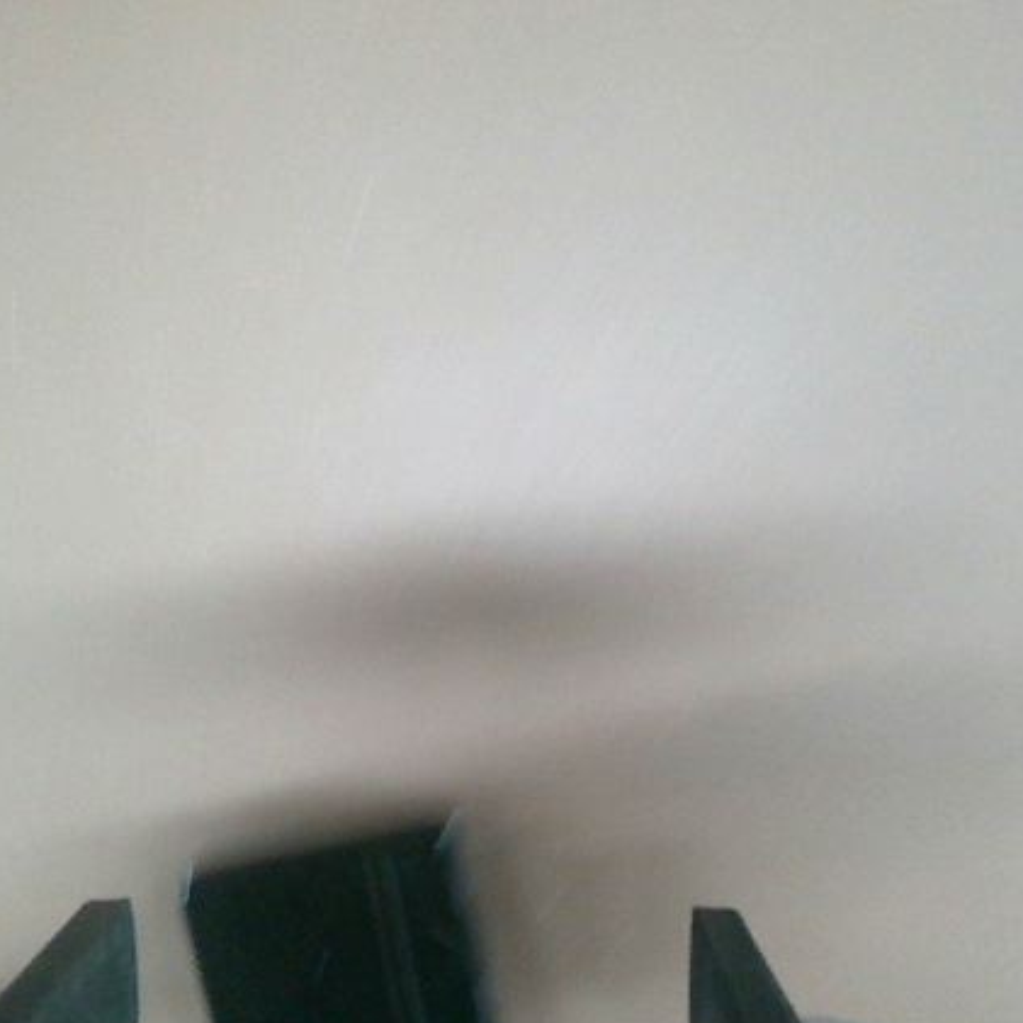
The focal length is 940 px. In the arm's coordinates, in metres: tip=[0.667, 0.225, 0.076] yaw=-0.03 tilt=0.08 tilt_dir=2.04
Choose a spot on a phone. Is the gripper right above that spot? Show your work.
Phone: at (348, 997)
Spot straight below the gripper: (451, 810)
Error right in the picture ≈ -0.026 m
Error up in the picture ≈ -0.045 m
Picture right, in the arm's axes = (cos(yaw), sin(yaw)) = (cos(-0.03), sin(-0.03)) = (1.000, -0.030)
Picture up, in the arm's axes = (-sin(yaw), cos(yaw)) = (0.030, 1.000)
Move = error right * picture right + error up * picture up = -0.026 * (1.000, -0.030) + (-0.045) * (0.030, 1.000) = (-0.027, -0.044) m
New position = tip + move = (0.667, 0.225) + (-0.027, -0.044) = (0.640, 0.181) m
Length of the move = sqrt((-0.027)^2 + (-0.044)^2) = 0.052 m
Lined up (within 0.02 m)? 0.052 >= 0.02, so no
